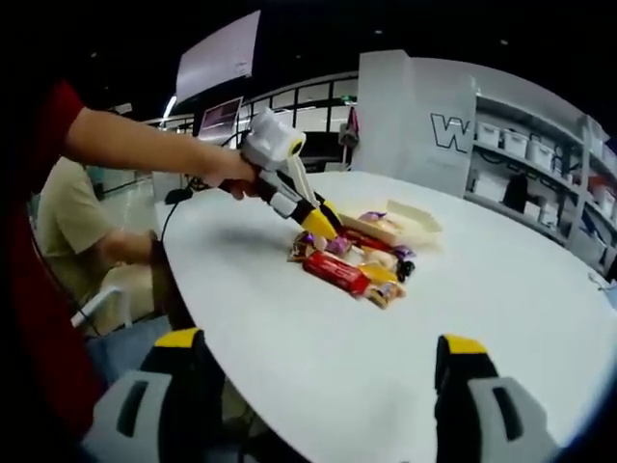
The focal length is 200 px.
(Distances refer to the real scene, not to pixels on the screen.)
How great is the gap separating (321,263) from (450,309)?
0.545ft

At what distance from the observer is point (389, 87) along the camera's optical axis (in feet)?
6.313

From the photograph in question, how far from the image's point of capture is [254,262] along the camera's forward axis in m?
0.255

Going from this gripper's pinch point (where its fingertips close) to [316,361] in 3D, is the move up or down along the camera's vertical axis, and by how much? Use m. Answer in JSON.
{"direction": "down", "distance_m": 0.037}

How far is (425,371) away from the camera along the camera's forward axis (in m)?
0.125

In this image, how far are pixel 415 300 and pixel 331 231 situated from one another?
0.136 m

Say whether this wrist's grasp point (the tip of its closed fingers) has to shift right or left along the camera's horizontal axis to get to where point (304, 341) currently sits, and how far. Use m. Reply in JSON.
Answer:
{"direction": "left", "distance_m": 0.024}

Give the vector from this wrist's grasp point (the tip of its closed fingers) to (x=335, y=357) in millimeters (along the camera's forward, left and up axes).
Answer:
(15, -1, -36)

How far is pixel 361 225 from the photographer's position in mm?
321

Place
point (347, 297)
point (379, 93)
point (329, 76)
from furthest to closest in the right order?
1. point (329, 76)
2. point (379, 93)
3. point (347, 297)

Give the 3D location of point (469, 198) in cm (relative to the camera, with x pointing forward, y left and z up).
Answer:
(162.2, -155.2, 46.2)

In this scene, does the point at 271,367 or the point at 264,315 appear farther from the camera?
the point at 264,315

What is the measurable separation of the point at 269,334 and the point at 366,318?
9.2 centimetres

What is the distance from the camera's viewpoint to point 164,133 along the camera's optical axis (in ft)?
0.635

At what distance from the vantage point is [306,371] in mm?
129

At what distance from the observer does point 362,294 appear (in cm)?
21.4

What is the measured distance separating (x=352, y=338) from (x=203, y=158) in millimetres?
290

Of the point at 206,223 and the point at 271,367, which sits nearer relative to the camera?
the point at 271,367

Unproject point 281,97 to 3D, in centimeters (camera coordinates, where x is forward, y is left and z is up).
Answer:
(362.4, 83.6, 325.7)

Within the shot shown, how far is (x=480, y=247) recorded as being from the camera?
35.2 cm

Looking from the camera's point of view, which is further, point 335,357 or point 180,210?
point 180,210

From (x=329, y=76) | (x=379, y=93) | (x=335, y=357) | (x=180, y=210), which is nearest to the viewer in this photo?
(x=335, y=357)

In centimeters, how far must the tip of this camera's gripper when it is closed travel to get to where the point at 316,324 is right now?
5.2

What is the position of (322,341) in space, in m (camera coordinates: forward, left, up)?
(0.157, -0.003, -0.084)

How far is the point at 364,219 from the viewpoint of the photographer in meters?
0.374

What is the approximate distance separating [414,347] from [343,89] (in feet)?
12.940

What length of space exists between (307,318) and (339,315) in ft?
0.104
